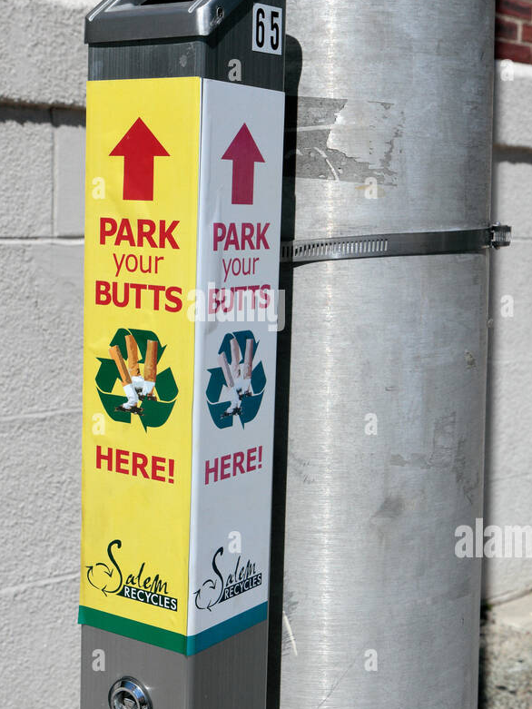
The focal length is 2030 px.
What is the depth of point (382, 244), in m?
0.981
